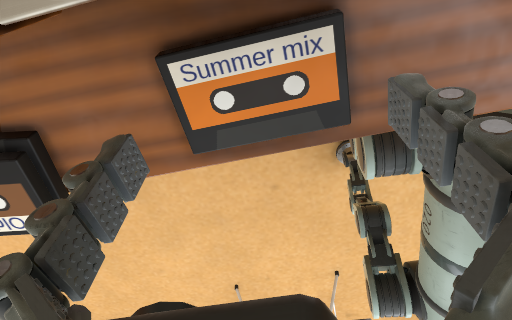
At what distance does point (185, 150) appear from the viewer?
216mm

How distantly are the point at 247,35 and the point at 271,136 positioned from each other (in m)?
0.061

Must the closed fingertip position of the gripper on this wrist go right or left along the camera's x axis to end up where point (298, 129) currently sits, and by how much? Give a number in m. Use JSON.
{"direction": "right", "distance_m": 0.025}

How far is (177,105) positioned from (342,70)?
0.094 metres

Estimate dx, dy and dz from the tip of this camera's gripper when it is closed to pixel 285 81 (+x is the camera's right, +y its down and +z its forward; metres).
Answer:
(0.015, -0.028, 0.028)

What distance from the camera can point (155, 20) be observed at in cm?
17.0

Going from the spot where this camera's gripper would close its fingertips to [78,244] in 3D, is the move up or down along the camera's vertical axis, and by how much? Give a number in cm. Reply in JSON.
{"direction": "down", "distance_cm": 4.2}

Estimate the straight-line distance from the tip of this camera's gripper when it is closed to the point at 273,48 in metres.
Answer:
0.047

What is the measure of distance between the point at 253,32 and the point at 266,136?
0.199ft

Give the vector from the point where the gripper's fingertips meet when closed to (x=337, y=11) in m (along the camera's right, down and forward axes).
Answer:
(0.039, -0.059, 0.011)

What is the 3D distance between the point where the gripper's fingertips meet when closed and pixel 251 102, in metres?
0.040

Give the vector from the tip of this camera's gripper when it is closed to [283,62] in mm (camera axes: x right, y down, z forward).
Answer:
(14, -37, 22)

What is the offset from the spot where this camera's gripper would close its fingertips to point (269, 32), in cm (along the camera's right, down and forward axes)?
(0.6, -5.0, 1.4)

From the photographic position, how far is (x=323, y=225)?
132.0 centimetres

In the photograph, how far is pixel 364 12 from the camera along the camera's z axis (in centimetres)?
16.7

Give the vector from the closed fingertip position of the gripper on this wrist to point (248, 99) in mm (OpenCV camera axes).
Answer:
(-5, -20, 34)

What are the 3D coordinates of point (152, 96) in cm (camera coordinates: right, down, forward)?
(-6.3, -3.8, 19.4)

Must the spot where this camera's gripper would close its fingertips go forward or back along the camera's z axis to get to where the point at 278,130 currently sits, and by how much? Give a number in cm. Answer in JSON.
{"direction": "forward", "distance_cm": 4.5}

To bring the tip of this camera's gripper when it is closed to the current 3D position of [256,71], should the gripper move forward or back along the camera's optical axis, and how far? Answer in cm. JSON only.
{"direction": "forward", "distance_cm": 2.5}

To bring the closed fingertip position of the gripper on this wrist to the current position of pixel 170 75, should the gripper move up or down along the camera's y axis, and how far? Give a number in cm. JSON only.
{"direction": "up", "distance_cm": 3.1}
